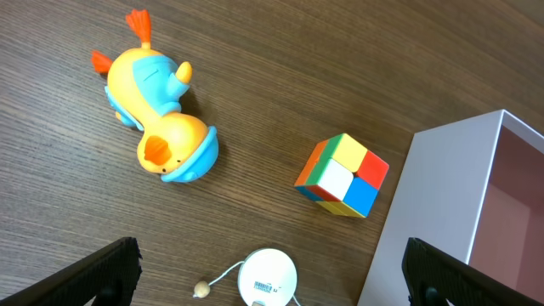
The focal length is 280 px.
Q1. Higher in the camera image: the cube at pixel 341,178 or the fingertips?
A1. The cube at pixel 341,178.

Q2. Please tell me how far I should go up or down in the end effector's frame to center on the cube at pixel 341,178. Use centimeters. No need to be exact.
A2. 4 cm down.

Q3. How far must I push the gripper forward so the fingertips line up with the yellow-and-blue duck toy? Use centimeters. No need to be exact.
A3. 12 cm.

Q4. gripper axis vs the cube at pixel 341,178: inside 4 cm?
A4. No.

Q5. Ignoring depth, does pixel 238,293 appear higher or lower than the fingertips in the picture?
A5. Lower.

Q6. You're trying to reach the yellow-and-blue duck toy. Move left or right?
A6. Left.

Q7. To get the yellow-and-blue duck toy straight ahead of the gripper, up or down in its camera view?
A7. Up.

